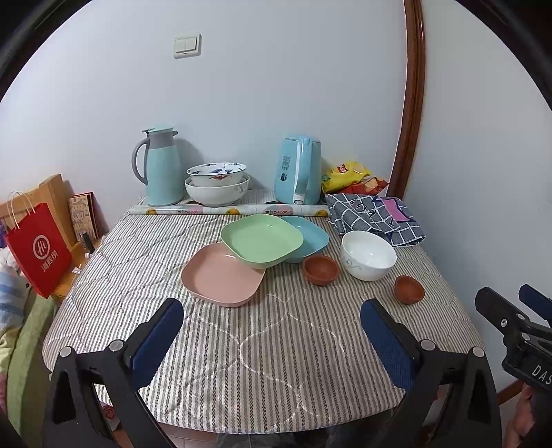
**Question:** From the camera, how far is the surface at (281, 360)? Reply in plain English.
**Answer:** Roughly 0.266 m from the viewpoint.

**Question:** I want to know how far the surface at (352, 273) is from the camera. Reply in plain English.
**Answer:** The camera is 0.388 m from the surface at (352, 273).

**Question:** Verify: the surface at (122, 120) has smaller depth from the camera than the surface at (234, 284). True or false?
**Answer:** false

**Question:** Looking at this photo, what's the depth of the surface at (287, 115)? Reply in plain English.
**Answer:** 0.608 m.

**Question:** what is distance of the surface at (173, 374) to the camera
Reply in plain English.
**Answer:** It's 0.227 m away.

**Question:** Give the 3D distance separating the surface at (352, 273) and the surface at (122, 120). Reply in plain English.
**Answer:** approx 0.858 m

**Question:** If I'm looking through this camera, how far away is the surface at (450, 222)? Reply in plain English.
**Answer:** The depth is 0.497 m.

